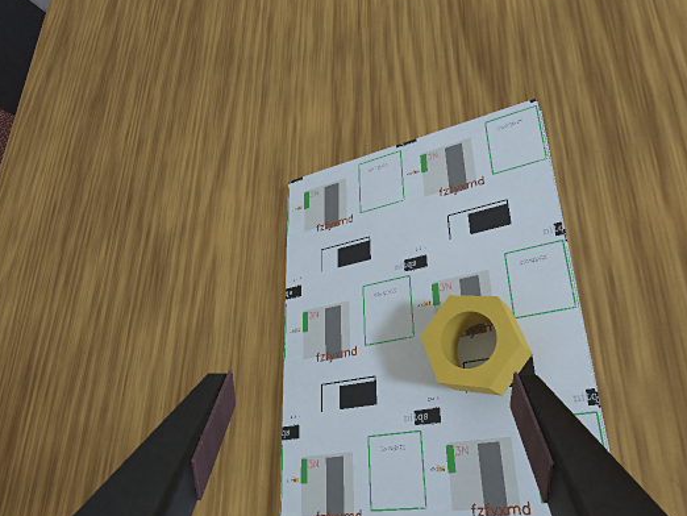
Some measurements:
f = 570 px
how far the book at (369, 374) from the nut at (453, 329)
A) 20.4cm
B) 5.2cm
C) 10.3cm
B
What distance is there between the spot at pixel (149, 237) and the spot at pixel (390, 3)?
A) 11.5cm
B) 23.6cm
B
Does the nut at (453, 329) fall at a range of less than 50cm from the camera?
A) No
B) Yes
B
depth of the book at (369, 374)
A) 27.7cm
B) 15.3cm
A
